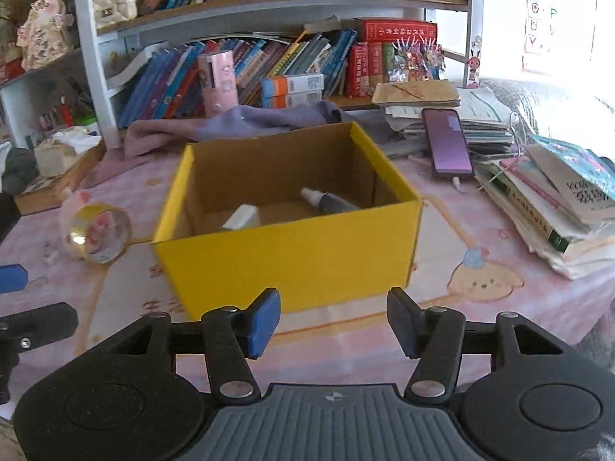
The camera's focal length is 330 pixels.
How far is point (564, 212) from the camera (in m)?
0.389
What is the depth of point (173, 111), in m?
0.748
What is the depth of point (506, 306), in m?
0.329
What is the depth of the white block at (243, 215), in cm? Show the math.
Physical span ≈ 4.1 cm
Edges: (228, 219), (259, 213)
Apparent span = √((259 − 228)² + (219 − 213)²) = 32 px
Depth = focal length × physical span ÷ apparent span = 330 × 4.1 ÷ 32 = 42.3 cm
